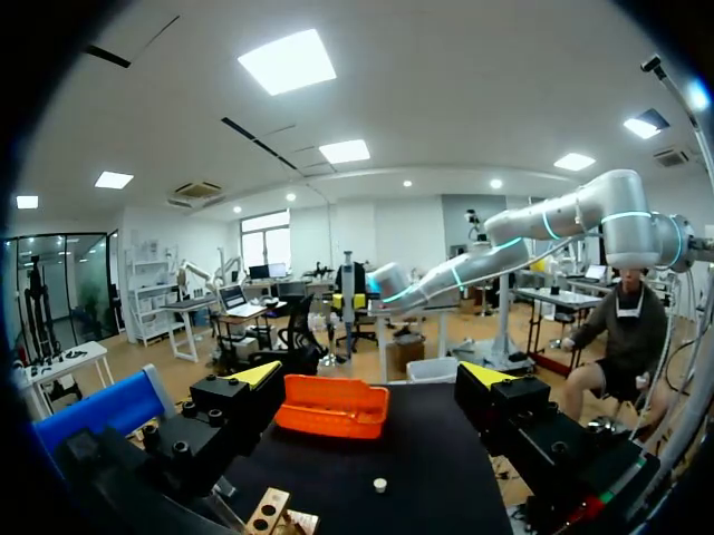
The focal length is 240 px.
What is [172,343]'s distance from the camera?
239.8 centimetres

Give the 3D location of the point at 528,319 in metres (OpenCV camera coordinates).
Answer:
(2.733, 0.695, 3.369)

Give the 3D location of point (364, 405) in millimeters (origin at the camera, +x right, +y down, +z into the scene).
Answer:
(-13, 342, 577)

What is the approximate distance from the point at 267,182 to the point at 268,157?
108.5 centimetres

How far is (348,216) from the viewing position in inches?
206.37

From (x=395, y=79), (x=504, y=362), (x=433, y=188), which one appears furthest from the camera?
(x=433, y=188)

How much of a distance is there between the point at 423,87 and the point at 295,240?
470.9 cm

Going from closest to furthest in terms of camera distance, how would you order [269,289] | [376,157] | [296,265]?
[376,157] < [269,289] < [296,265]

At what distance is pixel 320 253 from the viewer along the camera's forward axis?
18.196ft

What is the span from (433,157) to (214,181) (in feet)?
11.506

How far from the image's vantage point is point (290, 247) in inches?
220.66

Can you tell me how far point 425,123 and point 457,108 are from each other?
18.15 inches

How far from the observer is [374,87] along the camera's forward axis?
1.555 meters

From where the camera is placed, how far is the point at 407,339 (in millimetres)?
2368

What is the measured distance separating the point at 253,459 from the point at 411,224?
525.4 centimetres

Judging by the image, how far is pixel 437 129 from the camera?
7.679ft

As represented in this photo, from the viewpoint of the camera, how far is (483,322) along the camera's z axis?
144.26 inches

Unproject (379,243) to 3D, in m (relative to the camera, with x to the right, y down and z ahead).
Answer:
(0.247, -0.797, 5.300)

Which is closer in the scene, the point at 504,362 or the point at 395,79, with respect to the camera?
the point at 395,79

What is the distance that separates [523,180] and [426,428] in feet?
15.934

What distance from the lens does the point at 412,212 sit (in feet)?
17.005

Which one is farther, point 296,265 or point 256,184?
point 296,265

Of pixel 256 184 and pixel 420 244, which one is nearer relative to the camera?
pixel 256 184
